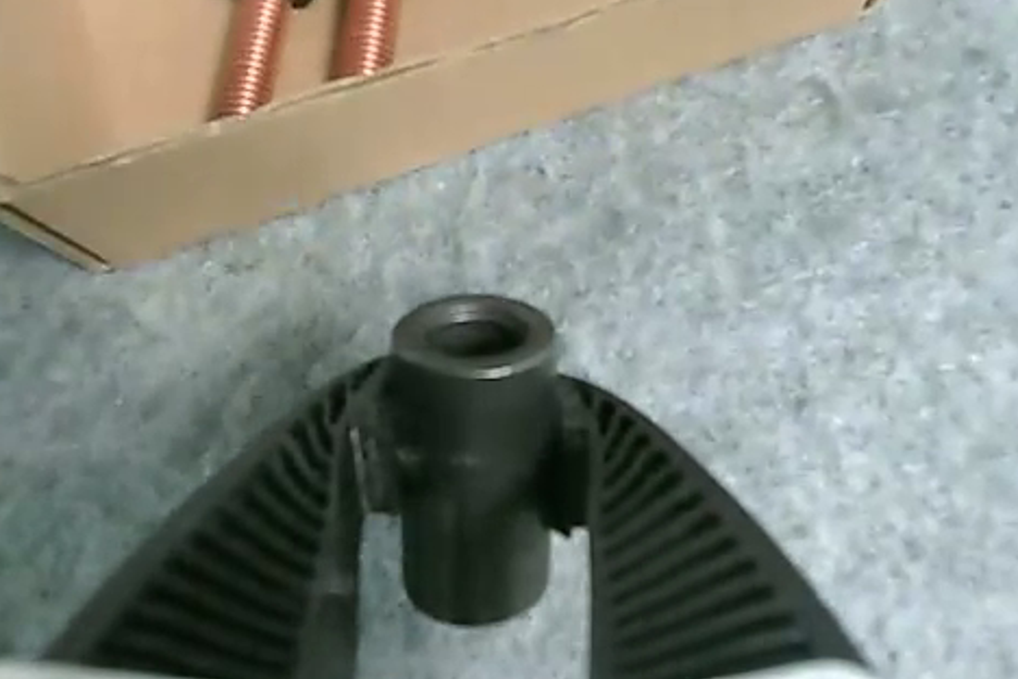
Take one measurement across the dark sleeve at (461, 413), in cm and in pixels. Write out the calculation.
Actual size: about 4.0 cm
Edges: (446, 296), (488, 622)
Apparent size = sqrt((488 - 446)^2 + (622 - 296)^2) = 329 px
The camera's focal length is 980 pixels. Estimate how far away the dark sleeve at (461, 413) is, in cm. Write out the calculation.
Depth = focal length * actual size / apparent size = 980 * 4.0 / 329 = 11.9 cm
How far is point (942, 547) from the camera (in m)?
0.147
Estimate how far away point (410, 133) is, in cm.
16.4
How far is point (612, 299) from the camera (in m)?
0.165
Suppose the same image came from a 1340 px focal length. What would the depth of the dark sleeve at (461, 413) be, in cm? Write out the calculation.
Depth = focal length * actual size / apparent size = 1340 * 4.0 / 329 = 16.3 cm
